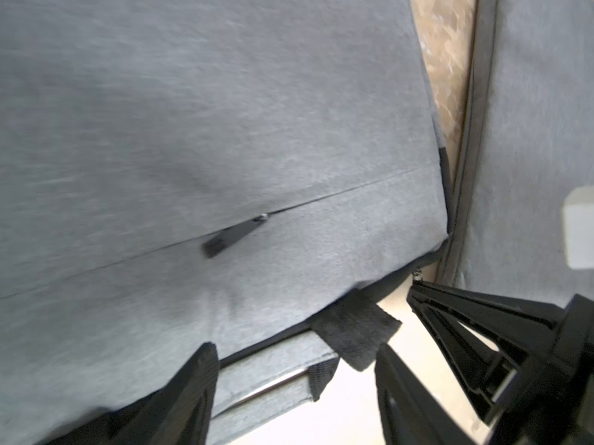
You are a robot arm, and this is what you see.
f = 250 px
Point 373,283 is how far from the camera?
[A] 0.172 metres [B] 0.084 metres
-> [A]
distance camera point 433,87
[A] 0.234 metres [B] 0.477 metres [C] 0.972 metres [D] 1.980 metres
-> [A]
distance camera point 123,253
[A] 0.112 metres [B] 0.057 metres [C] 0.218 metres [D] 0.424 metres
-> [A]
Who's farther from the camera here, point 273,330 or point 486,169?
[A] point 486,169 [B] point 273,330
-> [A]
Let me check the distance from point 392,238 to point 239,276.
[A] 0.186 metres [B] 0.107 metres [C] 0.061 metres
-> [B]
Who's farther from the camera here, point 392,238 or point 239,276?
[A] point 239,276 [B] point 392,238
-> [B]
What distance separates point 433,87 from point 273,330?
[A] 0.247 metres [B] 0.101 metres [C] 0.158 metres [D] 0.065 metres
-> [A]
